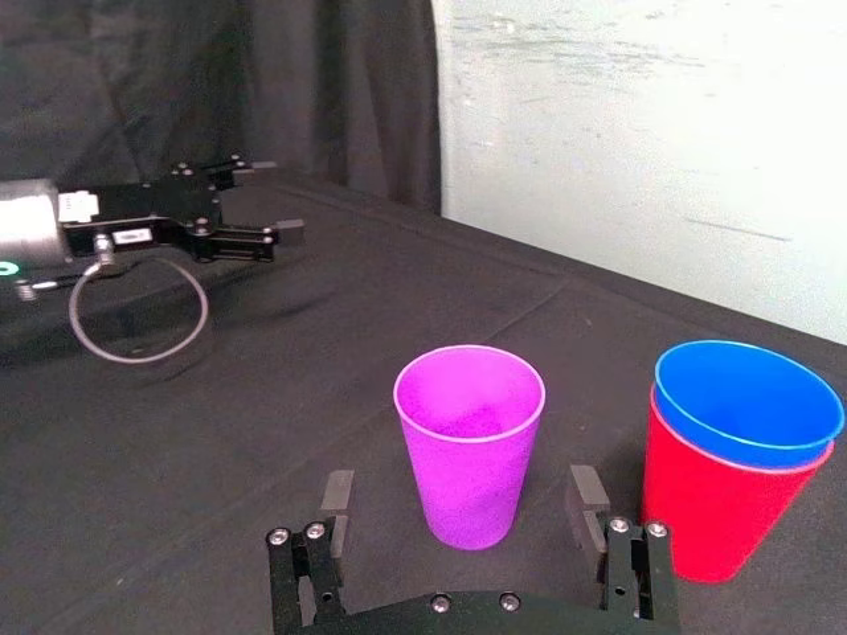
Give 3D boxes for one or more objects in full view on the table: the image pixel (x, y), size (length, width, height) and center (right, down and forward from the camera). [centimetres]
purple cup: [470, 414]; [6.3, 6.2, 8.2]; [2.0, 6.5, 24.2] cm

